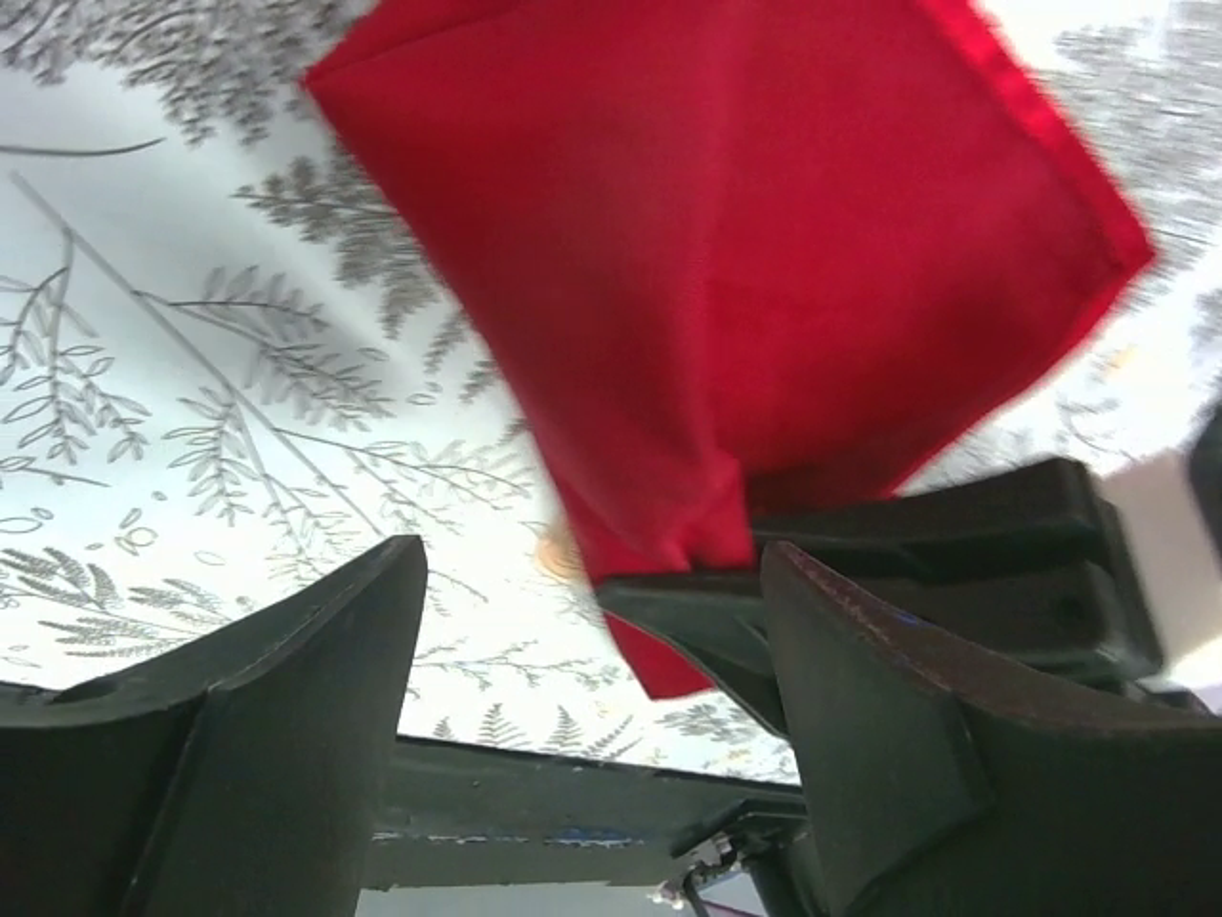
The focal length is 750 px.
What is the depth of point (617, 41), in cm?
12.4
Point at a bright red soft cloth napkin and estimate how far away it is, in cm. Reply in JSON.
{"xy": [757, 243], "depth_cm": 17.1}
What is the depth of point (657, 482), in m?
0.181
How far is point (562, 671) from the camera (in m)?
0.280
